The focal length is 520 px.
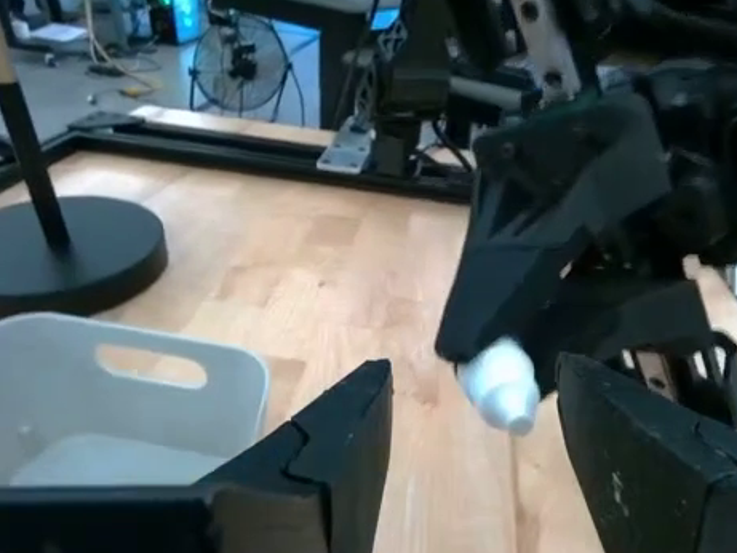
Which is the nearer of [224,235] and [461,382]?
[461,382]

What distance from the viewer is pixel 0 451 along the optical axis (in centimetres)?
27.6

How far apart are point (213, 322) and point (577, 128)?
0.32 m

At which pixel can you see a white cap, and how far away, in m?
(496, 382), 0.121 m

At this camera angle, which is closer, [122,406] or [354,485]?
[354,485]

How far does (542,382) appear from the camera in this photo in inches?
5.50

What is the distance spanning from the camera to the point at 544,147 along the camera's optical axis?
5.73 inches

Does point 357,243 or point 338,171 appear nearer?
point 357,243

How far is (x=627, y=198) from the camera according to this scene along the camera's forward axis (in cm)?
13.4

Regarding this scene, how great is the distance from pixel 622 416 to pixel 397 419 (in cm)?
26.9

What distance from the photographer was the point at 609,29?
0.465 feet

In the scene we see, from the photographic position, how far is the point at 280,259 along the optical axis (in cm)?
47.9

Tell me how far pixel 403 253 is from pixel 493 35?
0.34 meters

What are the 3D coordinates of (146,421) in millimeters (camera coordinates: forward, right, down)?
(293, -120, 79)

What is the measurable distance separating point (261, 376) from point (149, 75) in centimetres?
416.7

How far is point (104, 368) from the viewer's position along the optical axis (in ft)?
0.92

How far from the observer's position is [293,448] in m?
0.07

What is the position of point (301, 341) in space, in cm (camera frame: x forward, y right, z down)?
(38.9, -4.8, 4.8)
